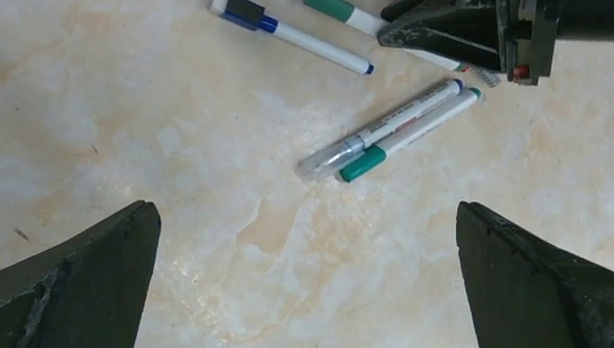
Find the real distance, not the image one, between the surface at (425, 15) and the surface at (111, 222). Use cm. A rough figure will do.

22 cm

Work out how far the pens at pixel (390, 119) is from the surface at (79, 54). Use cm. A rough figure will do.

19 cm

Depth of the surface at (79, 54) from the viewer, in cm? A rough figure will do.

28 cm

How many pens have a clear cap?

One pen has a clear cap.

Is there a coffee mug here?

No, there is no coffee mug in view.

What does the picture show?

Several pens and markers lie on a pale, marbled surface, with black gripper parts around the edges of the view.

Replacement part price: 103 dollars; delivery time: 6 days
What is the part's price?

The replacement part costs 103 dollars.

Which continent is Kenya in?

Africa

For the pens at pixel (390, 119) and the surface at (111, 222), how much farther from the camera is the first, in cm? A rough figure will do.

22 cm

